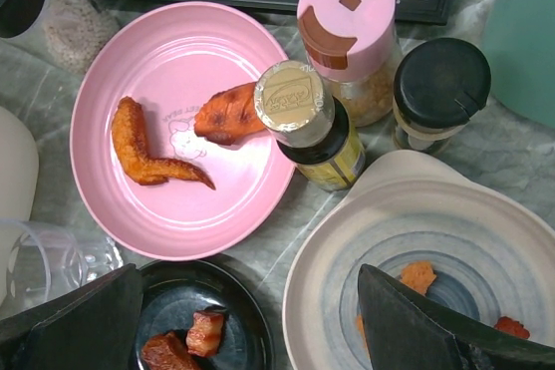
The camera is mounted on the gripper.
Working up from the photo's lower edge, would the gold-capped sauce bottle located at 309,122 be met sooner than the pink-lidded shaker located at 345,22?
yes
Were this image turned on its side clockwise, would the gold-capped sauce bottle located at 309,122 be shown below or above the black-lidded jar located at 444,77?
above
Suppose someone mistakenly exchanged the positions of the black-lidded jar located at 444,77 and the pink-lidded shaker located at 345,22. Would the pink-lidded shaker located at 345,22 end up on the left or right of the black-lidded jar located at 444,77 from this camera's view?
right
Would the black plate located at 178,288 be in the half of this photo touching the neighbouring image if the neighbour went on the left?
yes
